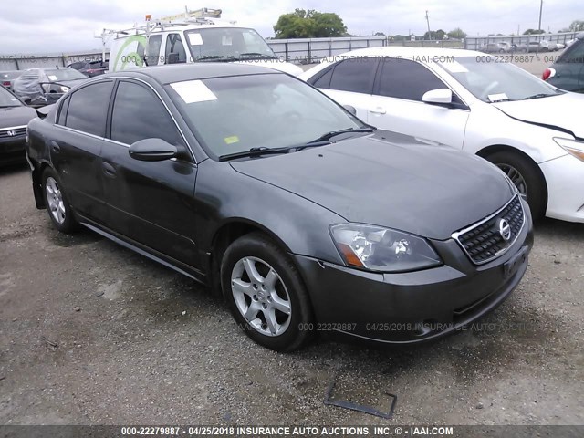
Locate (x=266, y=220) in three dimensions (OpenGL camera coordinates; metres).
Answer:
(-0.13, -0.01, -2.67)

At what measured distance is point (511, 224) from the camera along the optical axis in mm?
2873

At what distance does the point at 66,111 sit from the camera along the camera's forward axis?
4.61 m

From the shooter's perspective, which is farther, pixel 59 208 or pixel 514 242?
pixel 59 208

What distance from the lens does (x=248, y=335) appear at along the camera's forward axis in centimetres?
303

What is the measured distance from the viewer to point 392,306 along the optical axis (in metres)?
2.37

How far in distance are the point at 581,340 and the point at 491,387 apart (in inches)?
29.4

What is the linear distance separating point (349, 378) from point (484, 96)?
3466 millimetres

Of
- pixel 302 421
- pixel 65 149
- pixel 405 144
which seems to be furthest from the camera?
pixel 65 149

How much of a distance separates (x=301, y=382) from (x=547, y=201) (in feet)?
9.36

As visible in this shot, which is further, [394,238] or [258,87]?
[258,87]

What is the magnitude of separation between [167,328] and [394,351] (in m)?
1.52

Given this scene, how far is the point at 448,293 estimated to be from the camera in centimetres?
240

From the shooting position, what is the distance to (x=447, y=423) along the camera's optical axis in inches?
92.6

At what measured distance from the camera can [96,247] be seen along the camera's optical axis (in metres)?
4.63

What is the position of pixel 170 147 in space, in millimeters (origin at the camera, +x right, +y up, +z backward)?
(-765, 450, -3133)

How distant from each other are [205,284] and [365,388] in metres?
1.24

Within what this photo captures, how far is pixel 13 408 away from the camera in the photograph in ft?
8.58

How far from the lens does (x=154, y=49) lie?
32.3 ft

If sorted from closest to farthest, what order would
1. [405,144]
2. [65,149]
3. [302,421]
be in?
[302,421], [405,144], [65,149]

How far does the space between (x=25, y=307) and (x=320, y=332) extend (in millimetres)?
2324

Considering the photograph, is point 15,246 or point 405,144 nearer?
point 405,144

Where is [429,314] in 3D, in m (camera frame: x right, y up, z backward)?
(0.66, -0.46, -2.40)
